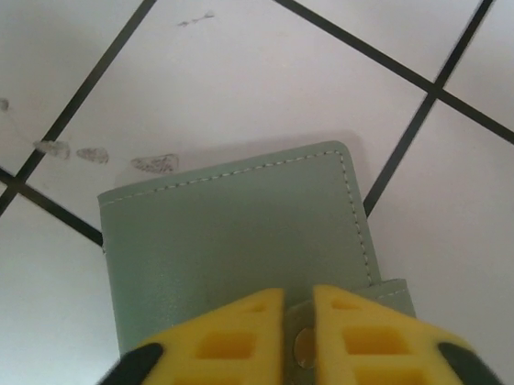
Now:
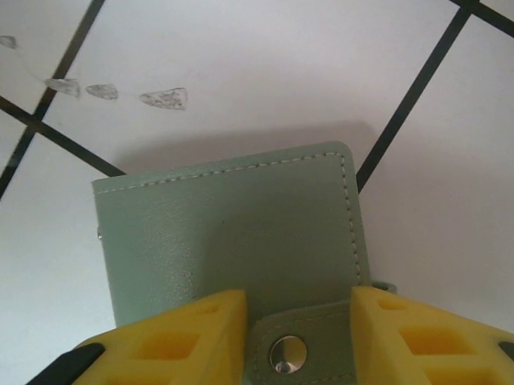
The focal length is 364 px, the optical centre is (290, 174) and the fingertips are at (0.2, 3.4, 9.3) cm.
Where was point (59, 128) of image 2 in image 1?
[43, 190]
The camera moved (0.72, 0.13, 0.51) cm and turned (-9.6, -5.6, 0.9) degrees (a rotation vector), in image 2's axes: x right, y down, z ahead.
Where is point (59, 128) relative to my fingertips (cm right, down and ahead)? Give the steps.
Same point in image 1: (43, 190)
Lens distortion: small
Without the rotation = (43, 190) rotated by (9.6, 5.6, -0.9) degrees = (90, 133)
Disparity in x = 90 - 59 = 31 px
Pixels from centre = 90 - 290 = -200 px
Depth = (focal length * move right - pixels from centre * move ahead) / disparity = (364 * 0.72 - (-200) * 0.51) / 31 = (262.08 - (-102)) / 31 = 364.08 / 31 = 11.7 cm
Right of the camera = (x - centre x) * depth / focal length = (59 - 290) * 11.7 / 364 = -7.4 cm
Down from the camera = (y - centre y) * depth / focal length = (128 - 174) * 11.7 / 364 = -1.5 cm
Offset = (right, down, depth) - fingertips = (-7.4, -1.5, 11.7) - (0.2, 3.4, 9.3) = (-7.6, -4.9, 2.4) cm
Between the fingers? no
